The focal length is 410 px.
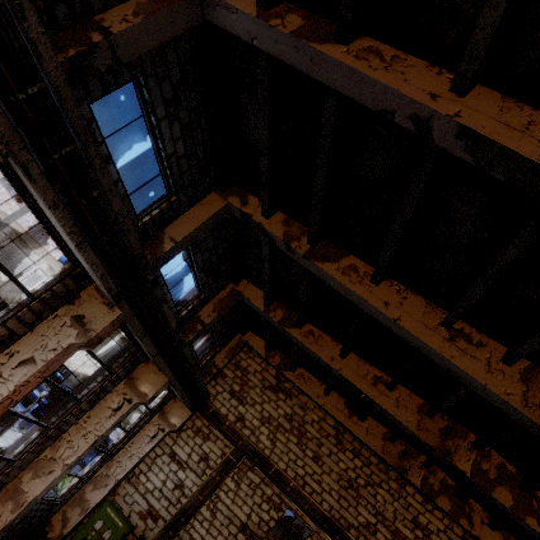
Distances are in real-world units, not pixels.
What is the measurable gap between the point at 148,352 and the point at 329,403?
27.7 feet

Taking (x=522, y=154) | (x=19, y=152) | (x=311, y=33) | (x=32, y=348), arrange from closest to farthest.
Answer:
(x=522, y=154) → (x=19, y=152) → (x=311, y=33) → (x=32, y=348)

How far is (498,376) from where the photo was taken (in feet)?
25.3

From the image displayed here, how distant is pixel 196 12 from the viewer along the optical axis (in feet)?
21.3

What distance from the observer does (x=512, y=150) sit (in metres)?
4.57

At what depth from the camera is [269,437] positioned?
15.7m

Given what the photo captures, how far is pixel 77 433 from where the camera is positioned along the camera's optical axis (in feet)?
37.3

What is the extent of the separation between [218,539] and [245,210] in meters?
11.7

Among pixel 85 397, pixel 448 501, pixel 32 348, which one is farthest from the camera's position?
pixel 448 501

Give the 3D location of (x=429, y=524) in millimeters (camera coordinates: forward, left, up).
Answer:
(14004, -5829, -9282)

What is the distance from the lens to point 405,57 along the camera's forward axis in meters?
5.48

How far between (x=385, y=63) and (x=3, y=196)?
2892 cm

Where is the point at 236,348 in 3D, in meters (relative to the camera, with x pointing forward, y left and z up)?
(17.34, 1.42, -3.43)

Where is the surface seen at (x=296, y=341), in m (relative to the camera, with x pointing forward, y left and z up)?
(13.23, -0.88, -2.42)

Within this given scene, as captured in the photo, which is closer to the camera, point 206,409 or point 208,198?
point 208,198

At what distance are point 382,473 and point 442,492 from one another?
218 centimetres

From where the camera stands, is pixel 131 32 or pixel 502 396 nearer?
pixel 131 32

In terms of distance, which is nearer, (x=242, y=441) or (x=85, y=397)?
(x=85, y=397)

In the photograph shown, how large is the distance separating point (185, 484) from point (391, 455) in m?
7.87

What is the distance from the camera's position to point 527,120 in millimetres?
4827

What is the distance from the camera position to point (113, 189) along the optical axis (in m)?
6.53

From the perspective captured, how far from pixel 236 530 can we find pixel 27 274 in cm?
1845

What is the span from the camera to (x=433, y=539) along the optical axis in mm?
13744
